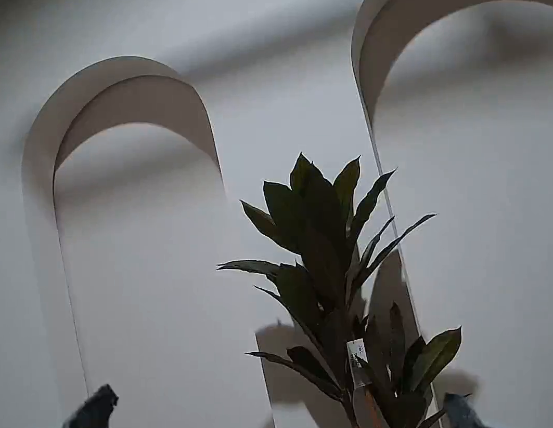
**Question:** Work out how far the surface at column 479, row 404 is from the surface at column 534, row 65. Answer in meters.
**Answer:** 1.12 m.

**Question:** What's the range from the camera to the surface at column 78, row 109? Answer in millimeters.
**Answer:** 2067 mm.

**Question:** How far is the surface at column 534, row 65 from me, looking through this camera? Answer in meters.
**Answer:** 1.64 m.

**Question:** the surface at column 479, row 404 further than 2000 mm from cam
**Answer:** No.

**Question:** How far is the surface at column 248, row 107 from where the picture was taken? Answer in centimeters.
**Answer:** 168 cm.

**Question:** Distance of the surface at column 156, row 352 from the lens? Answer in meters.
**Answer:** 1.83 m.

